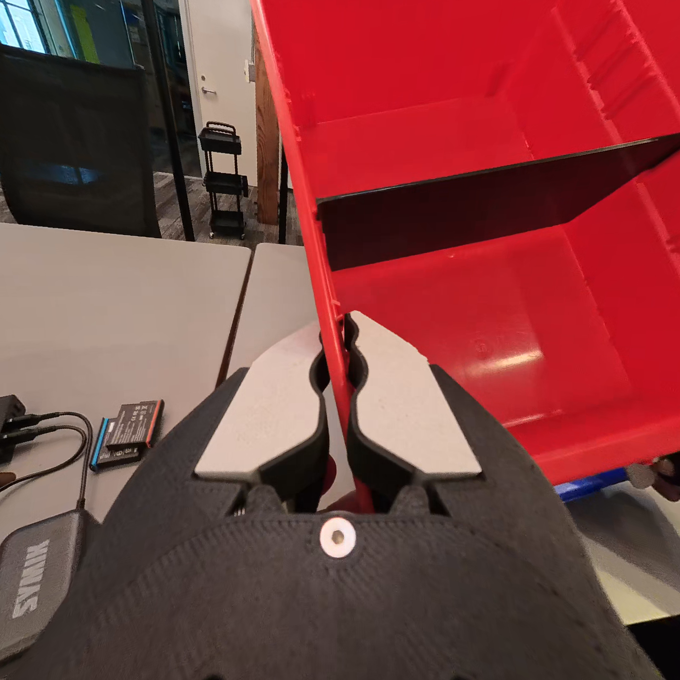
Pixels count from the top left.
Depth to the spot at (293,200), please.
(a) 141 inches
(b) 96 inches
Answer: a
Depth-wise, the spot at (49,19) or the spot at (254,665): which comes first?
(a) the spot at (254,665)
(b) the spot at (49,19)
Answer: a
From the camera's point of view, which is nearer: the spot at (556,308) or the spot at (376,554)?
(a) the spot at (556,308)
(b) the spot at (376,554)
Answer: b
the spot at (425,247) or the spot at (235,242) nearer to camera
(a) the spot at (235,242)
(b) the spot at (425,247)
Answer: b
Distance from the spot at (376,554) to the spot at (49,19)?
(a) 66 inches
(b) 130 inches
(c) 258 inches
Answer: c
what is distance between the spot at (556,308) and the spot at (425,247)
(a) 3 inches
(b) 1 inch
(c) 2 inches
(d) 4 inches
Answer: d
